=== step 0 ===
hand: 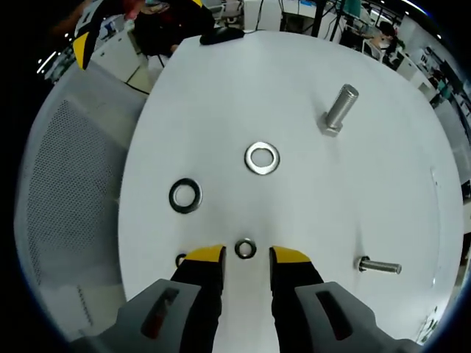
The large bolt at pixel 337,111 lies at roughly 13.1 centimetres from the camera.
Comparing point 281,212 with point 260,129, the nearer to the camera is point 281,212.
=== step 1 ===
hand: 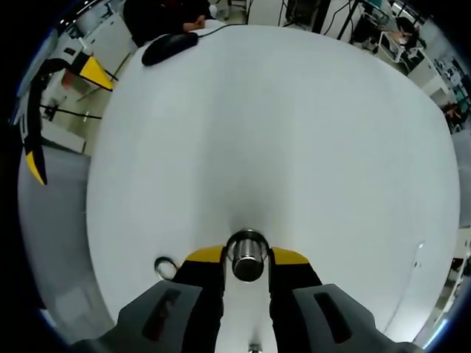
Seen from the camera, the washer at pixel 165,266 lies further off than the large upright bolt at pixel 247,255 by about 5.7 centimetres.
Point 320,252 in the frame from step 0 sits 12.1 centimetres from the camera.
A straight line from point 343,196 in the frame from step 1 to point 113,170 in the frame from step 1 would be 28.7 centimetres long.
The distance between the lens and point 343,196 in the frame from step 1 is 14.1 centimetres.
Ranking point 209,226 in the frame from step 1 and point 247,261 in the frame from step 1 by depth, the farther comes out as point 209,226 in the frame from step 1.
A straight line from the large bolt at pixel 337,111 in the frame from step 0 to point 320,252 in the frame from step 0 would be 14.3 centimetres long.
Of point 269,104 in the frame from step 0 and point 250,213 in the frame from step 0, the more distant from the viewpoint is point 269,104 in the frame from step 0.
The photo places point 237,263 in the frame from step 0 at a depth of 12.3 centimetres.
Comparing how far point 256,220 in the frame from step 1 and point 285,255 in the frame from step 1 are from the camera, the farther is point 256,220 in the frame from step 1.
